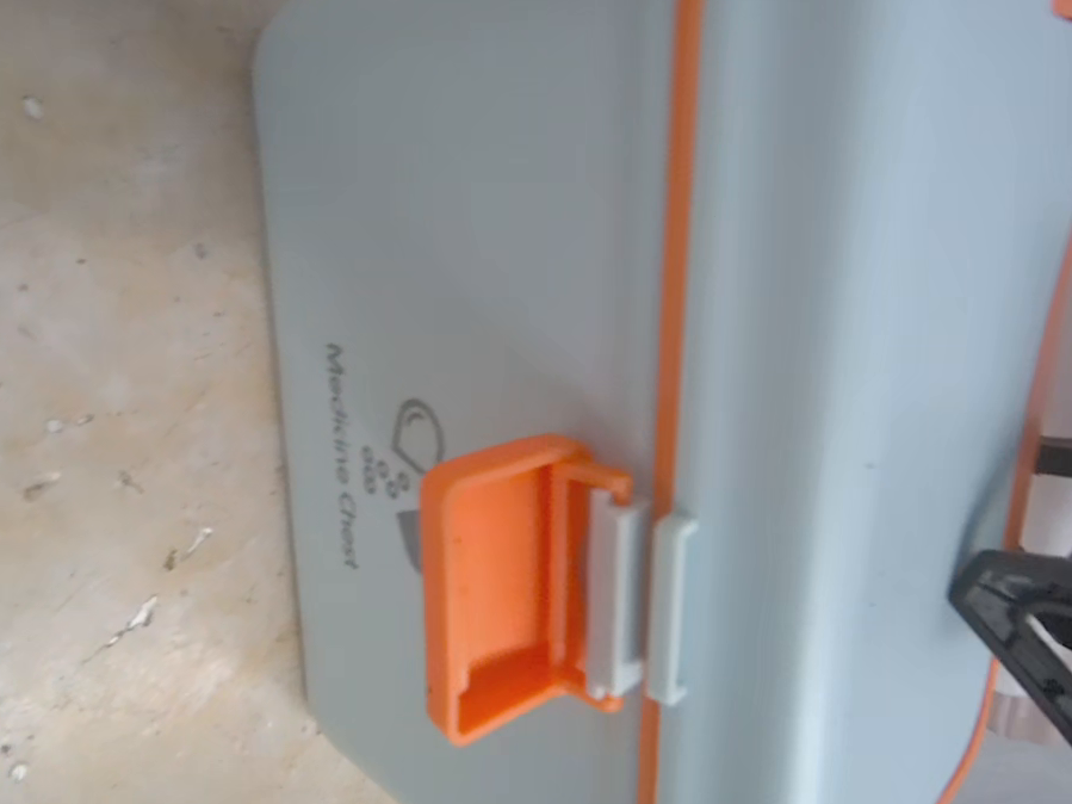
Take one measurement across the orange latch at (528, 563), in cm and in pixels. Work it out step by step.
Physical span ≈ 4.5 cm
Endpoints: (522, 439), (535, 707)
Span in pixels = √((535 − 522)² + (707 − 439)²) = 268 px
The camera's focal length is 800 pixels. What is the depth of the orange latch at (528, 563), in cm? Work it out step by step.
Depth = focal length × physical span / span in pixels = 800 × 4.5 / 268 = 13.4 cm
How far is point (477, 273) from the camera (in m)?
0.15
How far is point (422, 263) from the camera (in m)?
0.16
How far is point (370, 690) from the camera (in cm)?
21.5
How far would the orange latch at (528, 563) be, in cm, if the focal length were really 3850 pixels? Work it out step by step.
Depth = focal length × physical span / span in pixels = 3850 × 4.5 / 268 = 64.6 cm
